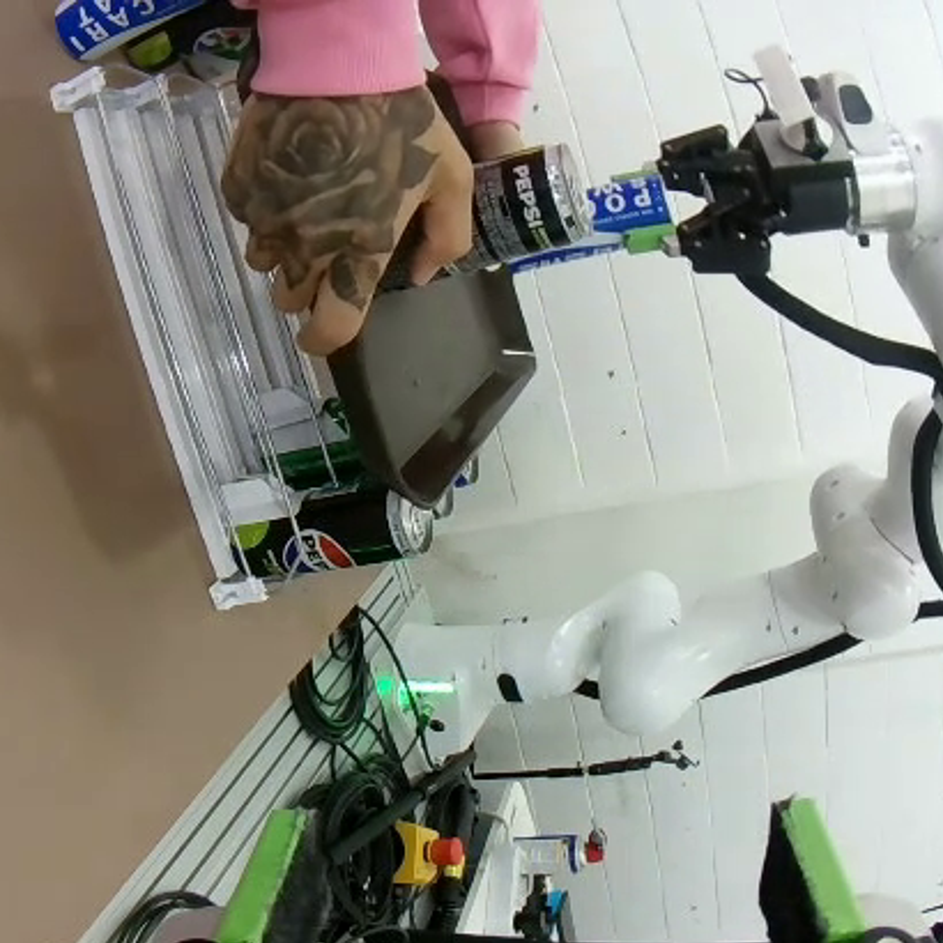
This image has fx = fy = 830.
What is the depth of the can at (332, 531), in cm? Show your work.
Real size ≈ 13.6 cm
Edge pixels: (239, 547), (431, 515)
Size in pixels = √((431 - 239)² + (547 - 515)²) = 195 px
Depth = focal length × real size / size in pixels = 830 × 13.6 / 195 = 57.9 cm
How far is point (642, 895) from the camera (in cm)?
250.4
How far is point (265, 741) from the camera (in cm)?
86.5
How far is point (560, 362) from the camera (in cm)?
198.6
